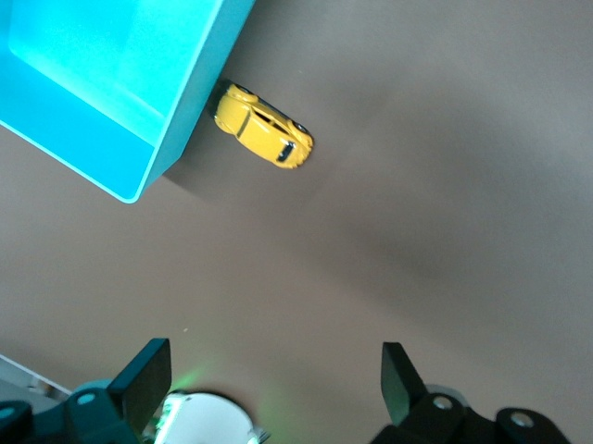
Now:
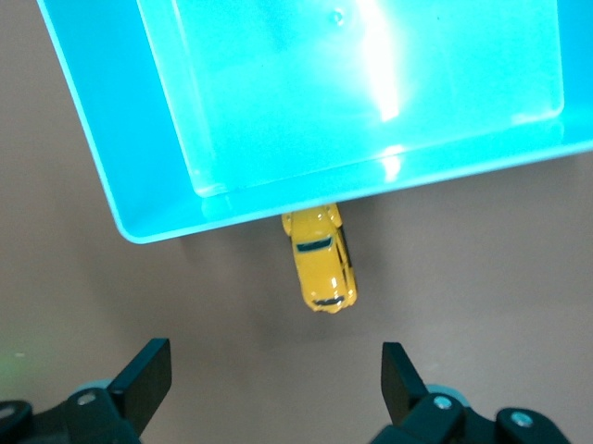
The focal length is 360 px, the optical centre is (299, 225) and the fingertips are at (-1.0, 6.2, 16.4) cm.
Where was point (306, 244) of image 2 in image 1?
[240, 129]
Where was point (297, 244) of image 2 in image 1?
[237, 134]
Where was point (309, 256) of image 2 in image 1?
[245, 135]
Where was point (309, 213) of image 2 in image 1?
[225, 106]
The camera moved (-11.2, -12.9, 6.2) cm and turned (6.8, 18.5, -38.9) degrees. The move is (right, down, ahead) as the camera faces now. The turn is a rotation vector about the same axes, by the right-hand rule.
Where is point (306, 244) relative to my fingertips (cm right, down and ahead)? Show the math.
Match in image 1: (240, 129)
Lens distortion: small
Corrected for the turn = (240, 129) rotated by (-6.8, -18.5, 38.9) degrees = (189, 110)
Shift in y = 110 - 244 = -134 px
Pixels from centre = 110 - 225 = -115 px
Depth = (focal length * move down - pixels from centre * move ahead) / shift = (360 * (-12.9) - (-115) * 6.2) / (-134) = (-4644 - (-713)) / (-134) = -3931 / (-134) = 29.3 cm
Right of the camera = (x - centre x) * depth / focal length = (306 - 299) * 29.3 / 360 = 0.6 cm
Down from the camera = (y - centre y) * depth / focal length = (244 - 225) * 29.3 / 360 = 1.5 cm
Offset = (right, down, depth) - fingertips = (0.6, 1.5, 29.3) - (-1.0, 6.2, 16.4) = (1.6, -4.7, 12.9) cm
Would the fingertips close on that exact spot? no
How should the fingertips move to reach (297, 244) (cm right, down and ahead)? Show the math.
Match in image 1: (237, 134)
Lens distortion: small
Corrected for the turn = (237, 134) rotated by (-6.8, -18.5, 38.9) degrees = (183, 111)
Shift in y = 111 - 244 = -133 px
Pixels from centre = 111 - 225 = -114 px
Depth = (focal length * move down - pixels from centre * move ahead) / shift = (360 * (-12.9) - (-114) * 6.2) / (-133) = (-4644 - (-706.8)) / (-133) = -3937.2 / (-133) = 29.6 cm
Right of the camera = (x - centre x) * depth / focal length = (297 - 299) * 29.6 / 360 = -0.2 cm
Down from the camera = (y - centre y) * depth / focal length = (244 - 225) * 29.6 / 360 = 1.6 cm
Offset = (right, down, depth) - fingertips = (-0.2, 1.6, 29.6) - (-1.0, 6.2, 16.4) = (0.8, -4.6, 13.2) cm
Would the fingertips close on that exact spot? no
